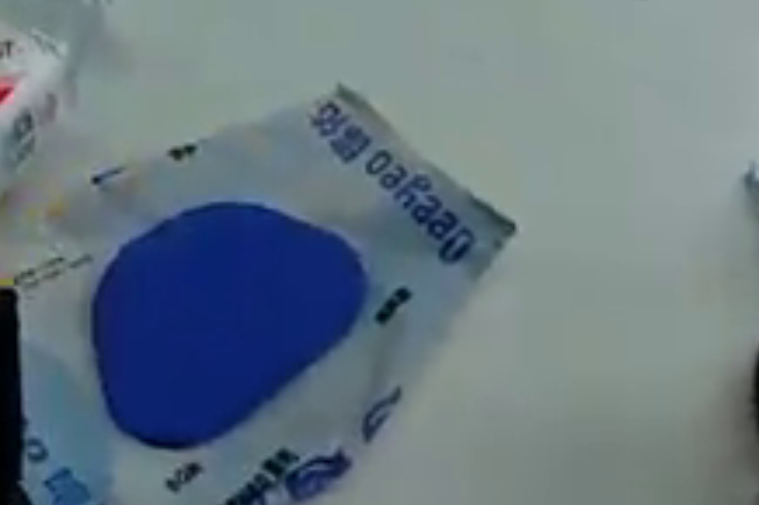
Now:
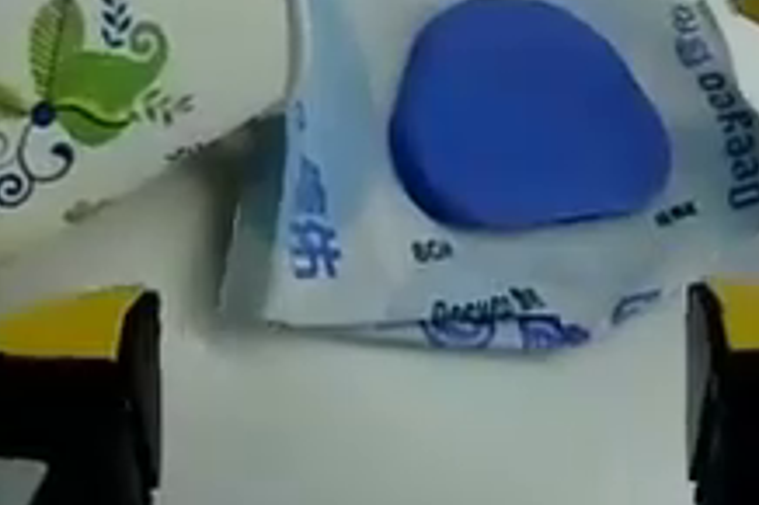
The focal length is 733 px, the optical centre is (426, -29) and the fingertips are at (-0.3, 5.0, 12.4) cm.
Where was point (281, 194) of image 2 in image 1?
out of view
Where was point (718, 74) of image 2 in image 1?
[383, 152]
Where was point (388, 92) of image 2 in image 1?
[92, 377]
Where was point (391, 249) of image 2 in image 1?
[150, 494]
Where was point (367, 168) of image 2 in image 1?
[104, 445]
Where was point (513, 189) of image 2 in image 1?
[228, 384]
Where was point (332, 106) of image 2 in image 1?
[56, 417]
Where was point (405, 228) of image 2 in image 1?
[154, 472]
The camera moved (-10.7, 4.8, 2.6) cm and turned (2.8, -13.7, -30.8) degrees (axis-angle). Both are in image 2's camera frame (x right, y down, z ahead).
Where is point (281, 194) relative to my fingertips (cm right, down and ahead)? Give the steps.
Match in image 1: out of view, so can't triangulate
Depth by eye: about 14.0 cm
Right of the camera: about -2.9 cm
Down from the camera: about 4.5 cm
Offset = (right, down, depth) - fingertips = (-2.9, 4.5, 14.0) - (-0.3, 5.0, 12.4) = (-2.6, -0.5, 1.6) cm
Is that point where the fingertips would close? no
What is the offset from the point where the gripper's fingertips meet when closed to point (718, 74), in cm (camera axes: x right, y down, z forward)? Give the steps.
Match in image 1: (383, 152)
Lens distortion: too large to triangulate
Depth by eye: about 27.4 cm
Right of the camera: about 11.7 cm
Down from the camera: about 4.1 cm
Offset = (right, down, depth) - fingertips = (11.7, 4.1, 27.4) - (-0.3, 5.0, 12.4) = (12.0, -0.9, 15.0) cm
Is that point where the fingertips would close? no
